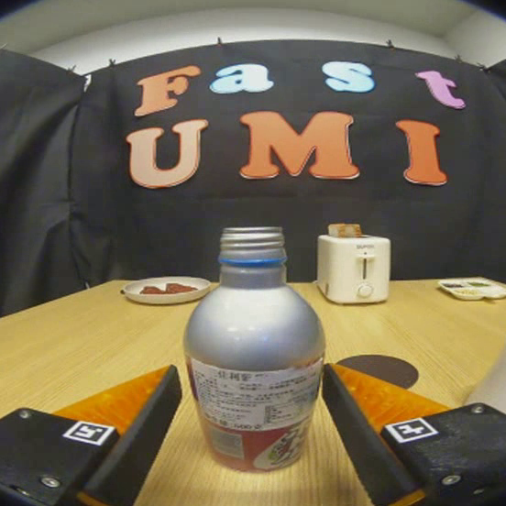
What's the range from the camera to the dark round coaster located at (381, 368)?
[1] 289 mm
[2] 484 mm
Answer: 1
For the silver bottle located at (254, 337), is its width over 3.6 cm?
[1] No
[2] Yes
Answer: 2
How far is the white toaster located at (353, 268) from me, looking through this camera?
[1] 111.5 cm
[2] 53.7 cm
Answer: 2
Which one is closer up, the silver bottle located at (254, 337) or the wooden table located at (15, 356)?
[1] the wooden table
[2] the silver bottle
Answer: 2
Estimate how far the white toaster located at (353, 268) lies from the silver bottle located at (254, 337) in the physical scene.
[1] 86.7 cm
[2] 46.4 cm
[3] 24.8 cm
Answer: 2
